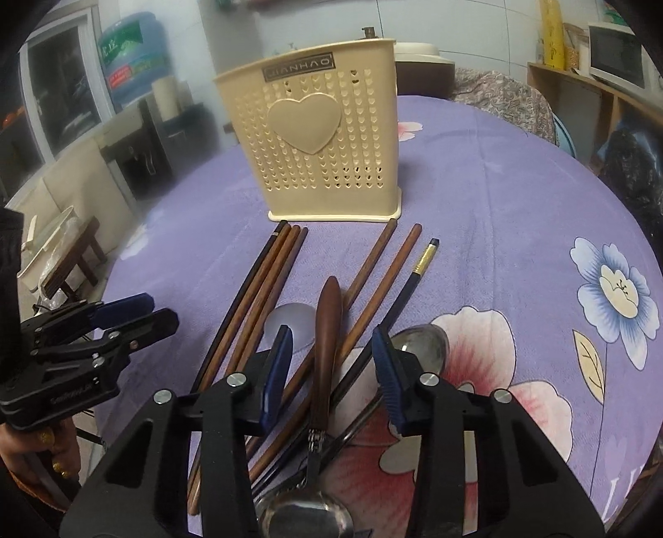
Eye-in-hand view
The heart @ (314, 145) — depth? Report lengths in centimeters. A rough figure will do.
Approximately 18cm
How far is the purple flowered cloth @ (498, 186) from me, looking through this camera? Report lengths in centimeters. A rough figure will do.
Approximately 23cm
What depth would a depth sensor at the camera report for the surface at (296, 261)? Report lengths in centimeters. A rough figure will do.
Approximately 21cm
